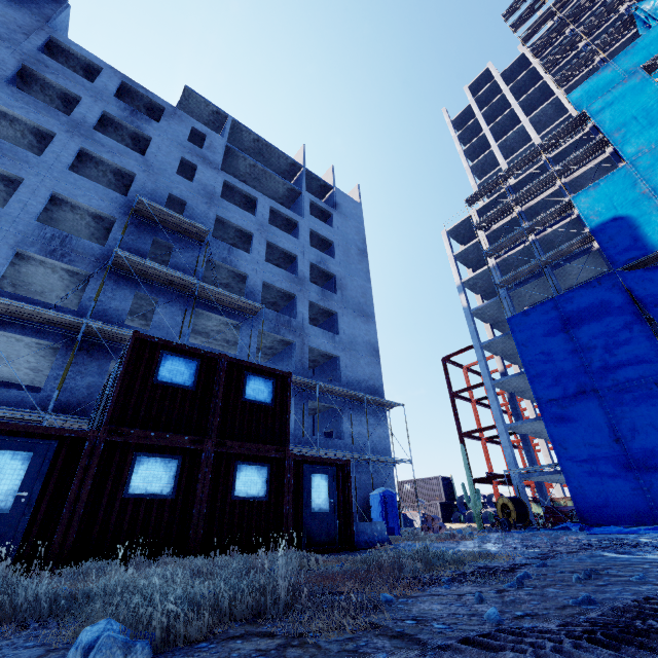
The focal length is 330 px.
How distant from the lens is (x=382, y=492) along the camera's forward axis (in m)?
18.1

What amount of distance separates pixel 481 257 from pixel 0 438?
4224 centimetres

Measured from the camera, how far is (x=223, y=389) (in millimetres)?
9523

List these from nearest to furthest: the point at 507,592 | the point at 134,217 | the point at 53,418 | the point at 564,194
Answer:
the point at 507,592
the point at 53,418
the point at 134,217
the point at 564,194

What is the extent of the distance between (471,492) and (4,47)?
42088 millimetres

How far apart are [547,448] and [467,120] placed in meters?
49.4

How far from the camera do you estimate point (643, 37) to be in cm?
3111

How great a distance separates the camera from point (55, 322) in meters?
13.8

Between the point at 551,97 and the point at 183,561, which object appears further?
the point at 551,97

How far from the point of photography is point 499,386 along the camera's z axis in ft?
102

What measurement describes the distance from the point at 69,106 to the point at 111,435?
24.6m

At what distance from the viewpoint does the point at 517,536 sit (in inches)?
645

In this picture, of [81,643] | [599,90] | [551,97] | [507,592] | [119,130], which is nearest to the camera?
[81,643]

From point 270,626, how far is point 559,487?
37.4m

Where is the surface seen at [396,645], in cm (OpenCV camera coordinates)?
(44, 206, 215)

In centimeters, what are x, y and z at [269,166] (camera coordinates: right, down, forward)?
(-601, -1656, 3344)

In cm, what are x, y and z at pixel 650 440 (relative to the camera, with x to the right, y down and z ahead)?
(1932, 671, 1978)

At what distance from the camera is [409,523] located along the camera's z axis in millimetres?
31141

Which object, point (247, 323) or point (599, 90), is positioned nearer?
point (247, 323)

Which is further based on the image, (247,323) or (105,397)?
(247,323)

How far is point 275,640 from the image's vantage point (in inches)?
91.4

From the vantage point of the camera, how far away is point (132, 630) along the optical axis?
2.26 meters

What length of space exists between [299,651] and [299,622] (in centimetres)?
74
